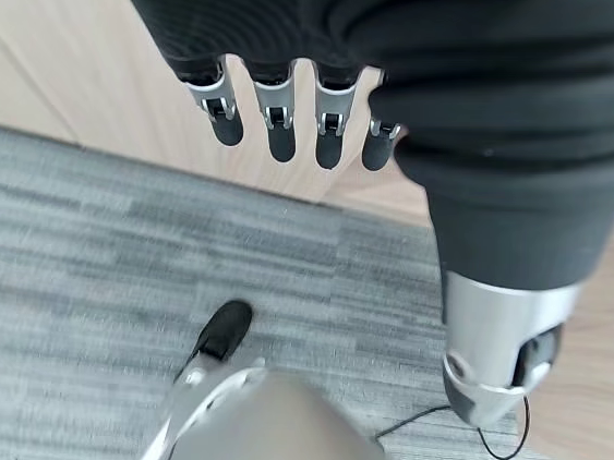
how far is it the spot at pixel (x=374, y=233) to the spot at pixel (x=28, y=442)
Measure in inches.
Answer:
~27.3 in
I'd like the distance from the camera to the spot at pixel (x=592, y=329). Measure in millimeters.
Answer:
539 mm, roughly.
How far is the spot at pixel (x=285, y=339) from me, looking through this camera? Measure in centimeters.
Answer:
I'd say 63.9 cm.
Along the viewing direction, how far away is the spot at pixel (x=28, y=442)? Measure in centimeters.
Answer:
Approximately 49.7 cm.
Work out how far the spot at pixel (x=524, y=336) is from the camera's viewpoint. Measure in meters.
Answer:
0.070 m or so.
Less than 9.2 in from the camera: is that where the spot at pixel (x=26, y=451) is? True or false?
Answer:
False.
